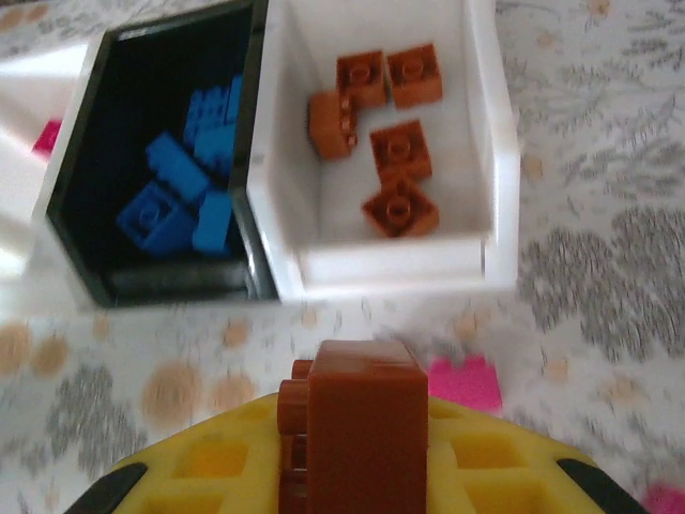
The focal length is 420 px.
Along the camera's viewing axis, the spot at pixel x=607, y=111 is 249 millimetres out.
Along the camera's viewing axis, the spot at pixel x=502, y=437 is 70 millimetres out.
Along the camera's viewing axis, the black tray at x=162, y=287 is 240 millimetres out.
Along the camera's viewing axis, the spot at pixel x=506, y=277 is 197 millimetres out.
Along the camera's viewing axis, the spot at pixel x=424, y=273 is 207 millimetres out.
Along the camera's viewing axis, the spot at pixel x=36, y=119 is 335 millimetres out.
